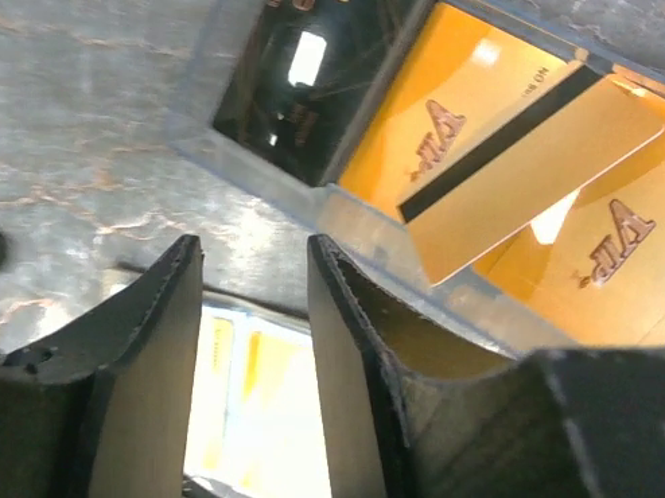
Q1. Give me the fingertip distance to the black credit card at column 343, row 12. [inches] Reply in plain English.
A1. Approximately 4.3 inches.

Q2. from the fingertips, is the orange-gold credit card at column 617, row 264 under 9.6 inches away
True or false?
A2. true

